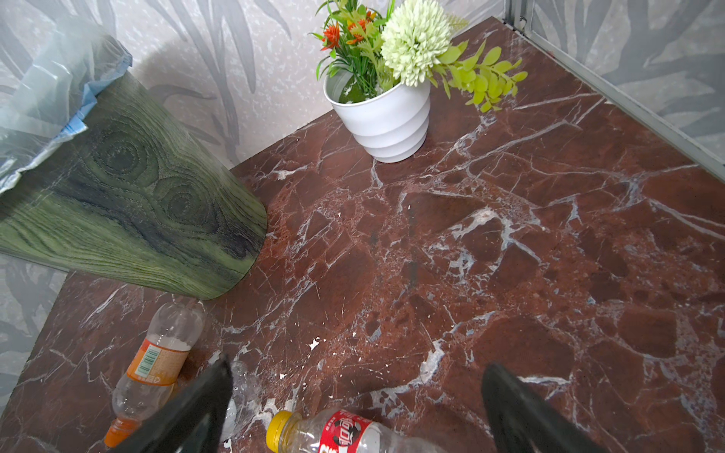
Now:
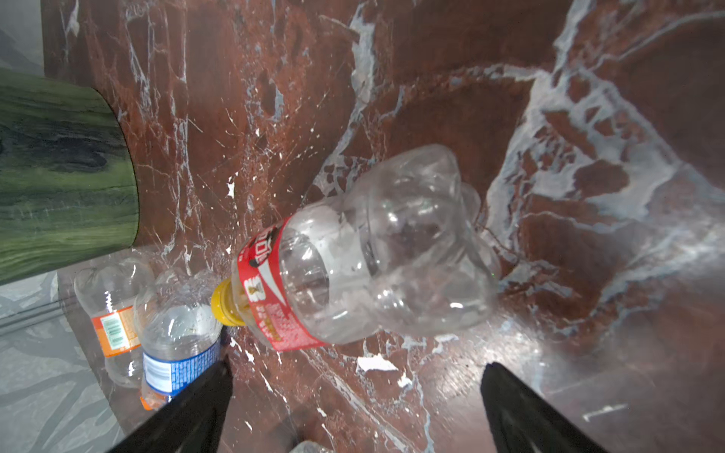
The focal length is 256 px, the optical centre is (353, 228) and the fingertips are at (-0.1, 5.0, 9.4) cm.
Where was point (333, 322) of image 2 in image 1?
out of view
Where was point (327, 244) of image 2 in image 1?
out of view
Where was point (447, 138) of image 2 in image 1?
[455, 439]
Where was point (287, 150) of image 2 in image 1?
[365, 361]
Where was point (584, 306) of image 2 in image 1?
out of view
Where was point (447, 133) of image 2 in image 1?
[455, 437]
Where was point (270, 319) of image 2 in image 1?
out of view
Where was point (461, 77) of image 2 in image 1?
[473, 417]
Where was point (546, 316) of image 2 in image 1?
out of view
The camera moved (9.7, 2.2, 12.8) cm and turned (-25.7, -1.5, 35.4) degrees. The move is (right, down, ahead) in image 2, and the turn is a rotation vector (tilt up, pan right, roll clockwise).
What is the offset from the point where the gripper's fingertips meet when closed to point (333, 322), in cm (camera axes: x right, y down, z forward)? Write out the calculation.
Match in image 1: out of view, so can't triangulate
Depth by eye ~ 9.8 cm
Right of the camera ~ -0.7 cm
Down from the camera ~ 3.4 cm
Offset = (right, down, depth) - fingertips = (-0.7, 3.4, 9.8) - (-0.1, 5.0, 9.4) = (-0.6, -1.6, 0.4) cm
Would closing now pinch that exact spot? maybe
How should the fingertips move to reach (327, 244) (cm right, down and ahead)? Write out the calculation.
Match in image 1: out of view, so can't triangulate
Depth by eye ~ 9.5 cm
Right of the camera = (x - centre x) * depth / focal length = (327 - 353) * 9.5 / 256 = -1.0 cm
Down from the camera = (y - centre y) * depth / focal length = (244 - 228) * 9.5 / 256 = 0.6 cm
Offset = (right, down, depth) - fingertips = (-1.0, 0.6, 9.5) - (-0.1, 5.0, 9.4) = (-0.9, -4.4, 0.1) cm
Would closing now pinch that exact spot? no
